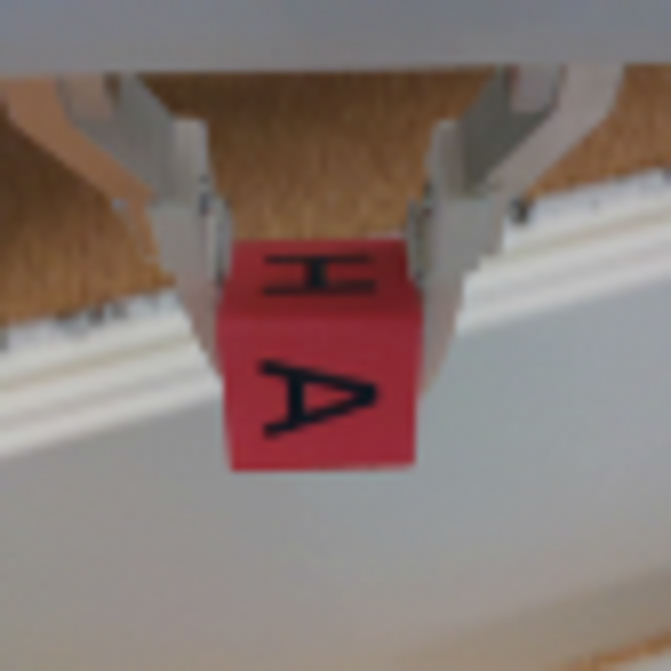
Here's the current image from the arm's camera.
Input: depth from camera for the point at column 443, row 507
Use centimeters. Number only.
Output: 32.0
Input: please estimate depth for the point at column 43, row 379
Use centimeters. Number only.
Output: 27.0
Input: Which is farther away in this picture, the point at column 475, row 299 or the point at column 283, row 315?
Output: point at column 475, row 299
